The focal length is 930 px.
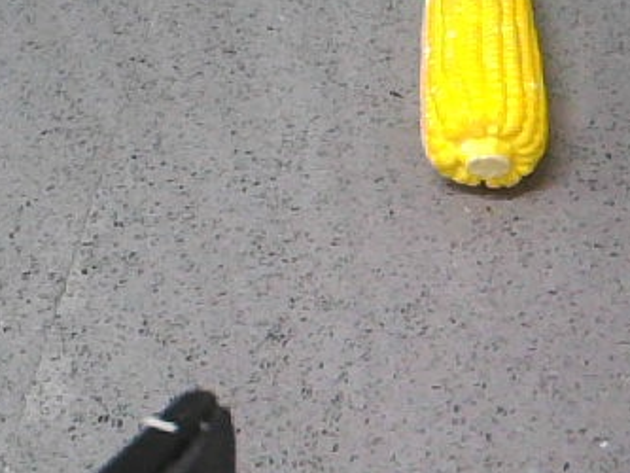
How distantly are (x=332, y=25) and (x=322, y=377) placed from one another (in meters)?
0.194

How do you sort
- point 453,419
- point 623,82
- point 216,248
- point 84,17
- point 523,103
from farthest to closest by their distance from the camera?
1. point 84,17
2. point 623,82
3. point 216,248
4. point 523,103
5. point 453,419

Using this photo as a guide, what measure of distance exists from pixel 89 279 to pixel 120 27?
0.151 m

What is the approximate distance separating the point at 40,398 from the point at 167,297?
5.5 centimetres

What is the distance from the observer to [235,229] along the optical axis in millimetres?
380

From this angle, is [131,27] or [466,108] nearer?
[466,108]

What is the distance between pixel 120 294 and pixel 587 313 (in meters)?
0.176

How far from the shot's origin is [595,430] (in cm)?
30.7

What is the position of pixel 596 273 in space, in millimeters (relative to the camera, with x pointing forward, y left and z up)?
(345, -107, -14)

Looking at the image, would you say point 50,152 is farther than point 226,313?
Yes

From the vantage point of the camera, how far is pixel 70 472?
0.324 metres

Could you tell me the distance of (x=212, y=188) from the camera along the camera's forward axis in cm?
39.5

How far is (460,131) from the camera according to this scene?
350 millimetres

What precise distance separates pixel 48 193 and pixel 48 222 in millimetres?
15

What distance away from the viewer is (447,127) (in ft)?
1.157

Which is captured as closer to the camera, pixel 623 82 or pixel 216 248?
pixel 216 248

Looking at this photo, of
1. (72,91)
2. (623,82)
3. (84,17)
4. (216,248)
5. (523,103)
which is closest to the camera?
(523,103)

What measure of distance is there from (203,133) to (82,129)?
53 millimetres

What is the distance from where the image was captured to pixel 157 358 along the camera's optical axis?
347mm

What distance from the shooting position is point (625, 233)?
0.355 metres

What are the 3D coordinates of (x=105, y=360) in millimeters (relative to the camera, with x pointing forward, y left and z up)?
(349, 74, -44)

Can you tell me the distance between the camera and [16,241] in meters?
0.387

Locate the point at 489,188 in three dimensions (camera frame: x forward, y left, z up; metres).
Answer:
(0.378, -0.071, 0.020)
